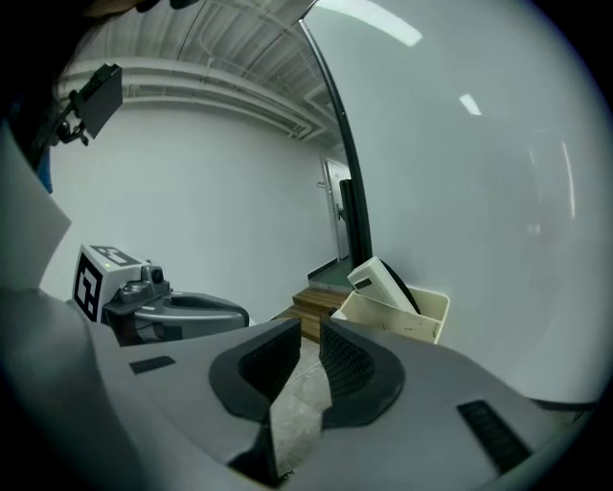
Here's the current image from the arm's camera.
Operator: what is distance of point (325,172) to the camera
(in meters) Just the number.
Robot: 2.493
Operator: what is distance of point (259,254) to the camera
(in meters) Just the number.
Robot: 1.481
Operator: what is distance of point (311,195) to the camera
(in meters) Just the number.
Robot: 2.187
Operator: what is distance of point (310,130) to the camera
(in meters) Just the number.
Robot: 1.846
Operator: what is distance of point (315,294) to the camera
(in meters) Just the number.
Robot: 1.765
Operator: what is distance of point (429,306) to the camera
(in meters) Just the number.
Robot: 0.140
